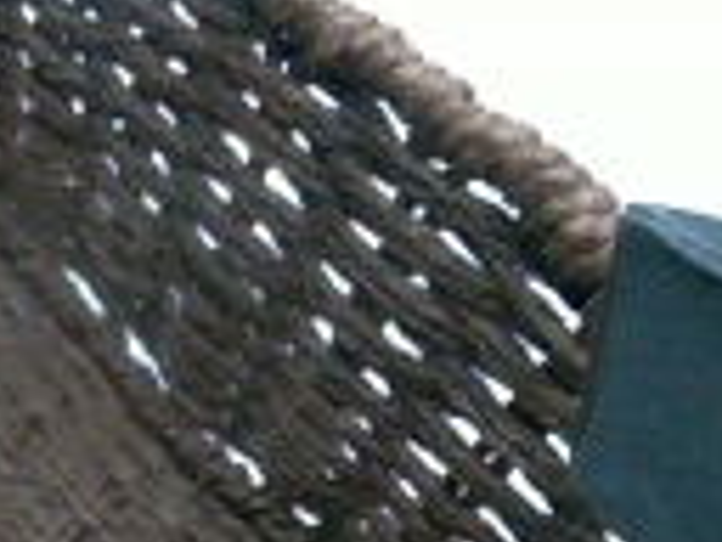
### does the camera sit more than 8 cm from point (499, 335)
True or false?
True.

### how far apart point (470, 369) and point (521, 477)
1.9 cm.

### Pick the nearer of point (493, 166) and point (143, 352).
Point (493, 166).

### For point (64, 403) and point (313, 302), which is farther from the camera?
Point (64, 403).

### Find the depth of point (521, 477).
19.5 cm.

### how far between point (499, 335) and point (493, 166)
2.7 cm.

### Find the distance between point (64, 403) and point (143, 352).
2.0 cm.

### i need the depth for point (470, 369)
18.9 cm.

